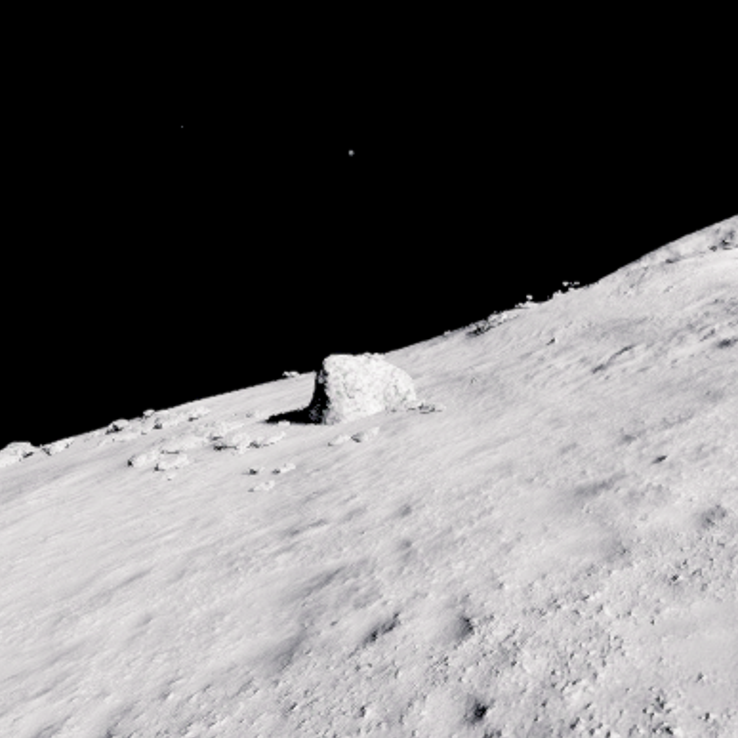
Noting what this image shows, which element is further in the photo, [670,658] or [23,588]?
[23,588]

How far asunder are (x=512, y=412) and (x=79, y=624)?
10545 mm

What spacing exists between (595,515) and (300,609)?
13.8 feet

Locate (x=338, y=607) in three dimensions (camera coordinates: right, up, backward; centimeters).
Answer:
(-41, -319, -791)

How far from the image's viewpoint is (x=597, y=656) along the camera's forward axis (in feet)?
17.6

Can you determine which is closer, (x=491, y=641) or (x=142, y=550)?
(x=491, y=641)

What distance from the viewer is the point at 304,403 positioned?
80.8 feet

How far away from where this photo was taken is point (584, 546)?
295 inches

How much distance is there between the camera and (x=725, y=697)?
14.5 ft

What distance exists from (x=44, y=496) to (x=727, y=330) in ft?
68.2

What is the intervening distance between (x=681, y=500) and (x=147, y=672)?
723 cm

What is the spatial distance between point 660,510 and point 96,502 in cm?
1452

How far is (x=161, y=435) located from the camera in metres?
24.1

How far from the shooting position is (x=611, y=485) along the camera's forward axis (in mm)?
9083

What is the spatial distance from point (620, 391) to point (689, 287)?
53.1 ft

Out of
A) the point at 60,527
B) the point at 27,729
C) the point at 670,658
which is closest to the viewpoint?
the point at 670,658

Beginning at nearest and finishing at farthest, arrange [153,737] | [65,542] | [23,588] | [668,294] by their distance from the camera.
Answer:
[153,737], [23,588], [65,542], [668,294]

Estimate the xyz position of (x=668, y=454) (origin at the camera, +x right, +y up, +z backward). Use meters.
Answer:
(4.66, -1.38, -9.53)

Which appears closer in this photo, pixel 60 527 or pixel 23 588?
pixel 23 588

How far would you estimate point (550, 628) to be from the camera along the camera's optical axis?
602 centimetres

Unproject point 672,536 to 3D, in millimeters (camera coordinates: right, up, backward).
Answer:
(3521, -1984, -7062)

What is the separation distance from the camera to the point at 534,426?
44.8ft

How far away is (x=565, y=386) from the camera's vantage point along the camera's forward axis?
16.6m
